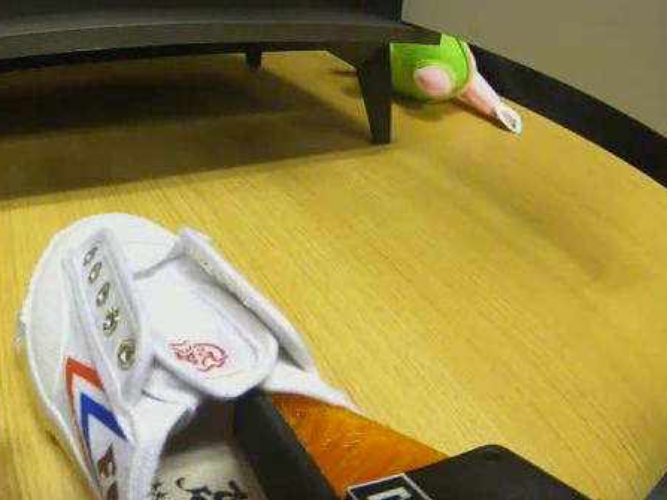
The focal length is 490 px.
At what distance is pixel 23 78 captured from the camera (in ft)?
1.231

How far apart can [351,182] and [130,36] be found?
17.8 centimetres

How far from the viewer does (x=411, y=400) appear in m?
0.193

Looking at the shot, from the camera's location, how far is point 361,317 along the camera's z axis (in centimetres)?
22.5

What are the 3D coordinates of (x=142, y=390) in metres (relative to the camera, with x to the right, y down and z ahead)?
(-0.049, 0.045, 0.120)

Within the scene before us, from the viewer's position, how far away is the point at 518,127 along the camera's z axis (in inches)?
18.83

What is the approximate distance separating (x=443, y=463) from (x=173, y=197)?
228 millimetres

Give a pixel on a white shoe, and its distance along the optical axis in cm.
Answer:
(167, 403), 12.1 cm

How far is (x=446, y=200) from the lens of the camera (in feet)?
1.084

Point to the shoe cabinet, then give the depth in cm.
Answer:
(84,29), 18.2 cm

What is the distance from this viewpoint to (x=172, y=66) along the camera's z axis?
0.457m

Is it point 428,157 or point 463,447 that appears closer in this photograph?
point 463,447

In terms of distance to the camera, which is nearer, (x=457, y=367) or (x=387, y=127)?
(x=457, y=367)

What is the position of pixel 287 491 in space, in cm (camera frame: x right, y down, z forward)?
(-0.4, 7.0, 10.9)

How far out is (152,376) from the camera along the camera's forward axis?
4.86 inches

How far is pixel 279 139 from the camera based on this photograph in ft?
1.162

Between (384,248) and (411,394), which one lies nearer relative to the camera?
(411,394)

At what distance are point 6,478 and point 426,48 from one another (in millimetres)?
480

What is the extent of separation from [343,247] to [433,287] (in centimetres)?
5.6
